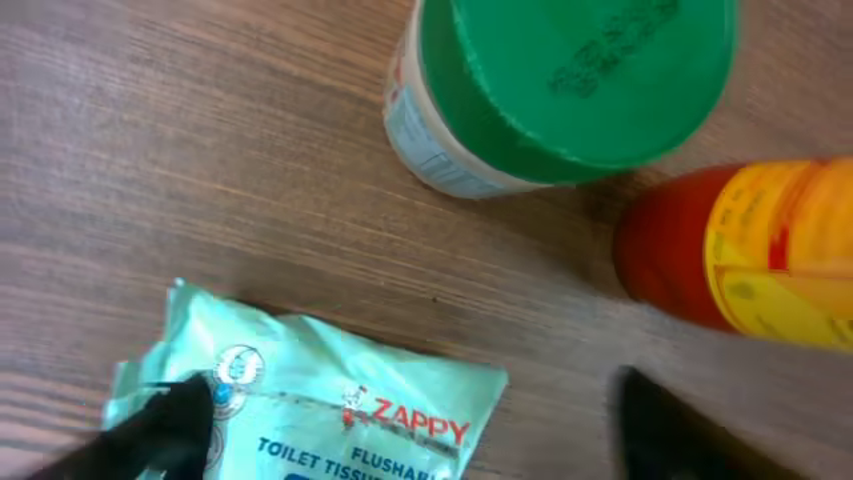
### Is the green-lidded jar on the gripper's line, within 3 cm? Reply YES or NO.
NO

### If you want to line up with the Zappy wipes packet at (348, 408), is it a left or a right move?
left

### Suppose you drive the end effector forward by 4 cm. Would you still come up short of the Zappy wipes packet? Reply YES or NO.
NO

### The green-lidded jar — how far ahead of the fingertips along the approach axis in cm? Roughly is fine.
2

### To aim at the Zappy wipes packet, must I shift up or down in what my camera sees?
down

